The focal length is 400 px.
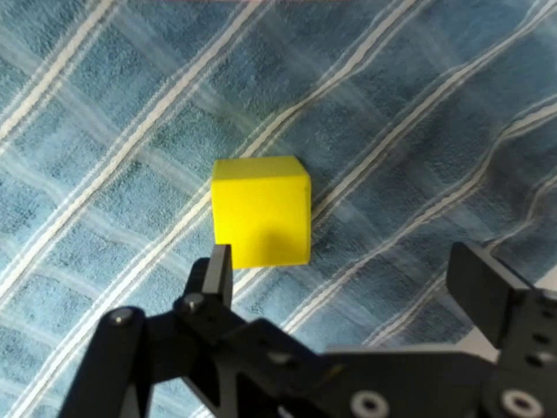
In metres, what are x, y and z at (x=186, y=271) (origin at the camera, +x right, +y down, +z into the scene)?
(-0.061, 0.042, 0.260)

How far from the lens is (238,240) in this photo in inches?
8.04

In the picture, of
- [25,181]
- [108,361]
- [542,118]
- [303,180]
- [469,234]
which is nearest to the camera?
[108,361]

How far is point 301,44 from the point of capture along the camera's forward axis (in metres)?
0.211

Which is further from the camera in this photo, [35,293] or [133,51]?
[35,293]

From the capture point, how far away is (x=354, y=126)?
0.239m

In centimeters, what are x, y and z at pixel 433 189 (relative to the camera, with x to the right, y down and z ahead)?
(9.6, -1.2, 25.2)

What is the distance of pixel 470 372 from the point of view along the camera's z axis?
0.085 meters

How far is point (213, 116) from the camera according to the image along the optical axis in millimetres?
222

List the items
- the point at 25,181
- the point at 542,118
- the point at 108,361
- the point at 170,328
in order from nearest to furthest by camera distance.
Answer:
the point at 108,361, the point at 170,328, the point at 25,181, the point at 542,118

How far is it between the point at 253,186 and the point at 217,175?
0.070ft

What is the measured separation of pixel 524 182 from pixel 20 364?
1.189 feet

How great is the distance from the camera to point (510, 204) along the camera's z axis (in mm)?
262

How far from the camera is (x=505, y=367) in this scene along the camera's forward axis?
0.268 ft

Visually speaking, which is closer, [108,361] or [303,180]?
[108,361]

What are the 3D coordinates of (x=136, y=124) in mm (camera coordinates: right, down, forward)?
(-80, -47, 218)

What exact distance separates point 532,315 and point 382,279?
0.181 meters

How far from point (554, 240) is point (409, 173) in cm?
12.7

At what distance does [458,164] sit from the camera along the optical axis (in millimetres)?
247

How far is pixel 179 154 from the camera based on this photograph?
0.231 m

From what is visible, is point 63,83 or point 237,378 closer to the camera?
point 237,378

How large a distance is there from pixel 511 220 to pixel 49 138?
28.9 cm
